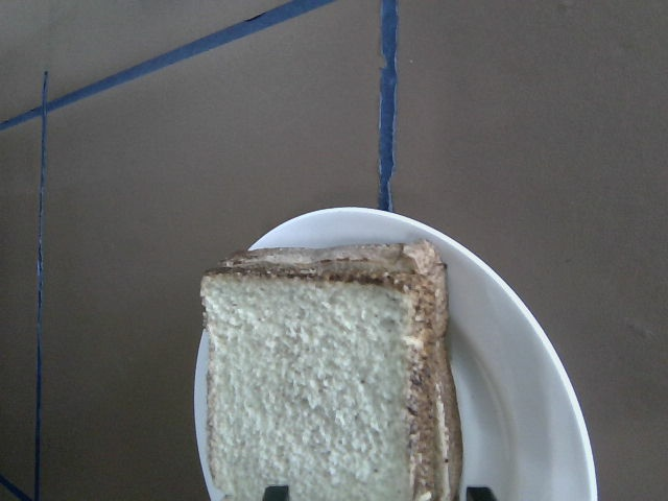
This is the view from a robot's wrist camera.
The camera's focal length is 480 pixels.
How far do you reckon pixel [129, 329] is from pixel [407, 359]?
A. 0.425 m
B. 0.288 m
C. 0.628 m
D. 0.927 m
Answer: B
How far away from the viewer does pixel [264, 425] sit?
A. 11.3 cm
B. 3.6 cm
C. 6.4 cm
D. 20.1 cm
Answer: D
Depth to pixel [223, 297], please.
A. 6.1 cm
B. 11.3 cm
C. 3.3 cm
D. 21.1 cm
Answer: D
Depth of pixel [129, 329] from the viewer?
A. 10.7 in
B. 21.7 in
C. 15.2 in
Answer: C
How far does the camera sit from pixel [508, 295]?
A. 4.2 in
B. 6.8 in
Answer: B
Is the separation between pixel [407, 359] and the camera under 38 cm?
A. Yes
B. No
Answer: A
